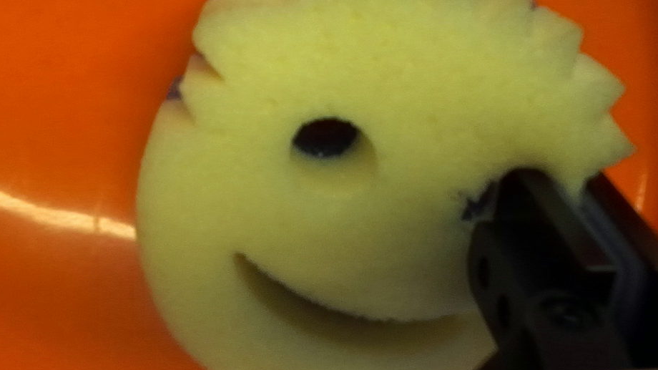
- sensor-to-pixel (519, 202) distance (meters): 0.147
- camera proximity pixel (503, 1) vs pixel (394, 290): pixel (503, 1)
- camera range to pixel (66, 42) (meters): 0.172
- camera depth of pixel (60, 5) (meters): 0.169
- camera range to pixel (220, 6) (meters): 0.142
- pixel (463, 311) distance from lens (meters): 0.169
